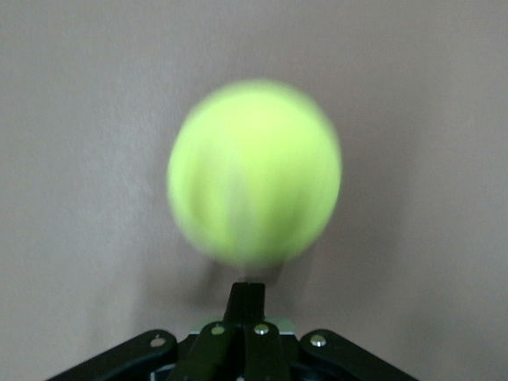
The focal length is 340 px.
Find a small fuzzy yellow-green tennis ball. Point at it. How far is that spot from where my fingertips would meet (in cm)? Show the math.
Where the fingertips would meet: at (247, 302), depth ≈ 16.4 cm
Small fuzzy yellow-green tennis ball: at (253, 175), depth ≈ 15.2 cm
Ahead = object depth − fingertip depth = 15.2 − 16.4 = -1.2 cm
Right of the fingertips ≈ 0.3 cm
Down from the fingertips ≈ -6.1 cm
Distance = √(ahead² + right² + down²) = √((-1.2)² + 0.3² + (-6.1)²) = 6.2 cm
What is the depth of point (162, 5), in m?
0.156
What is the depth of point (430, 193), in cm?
17.0
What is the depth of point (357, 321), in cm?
16.6
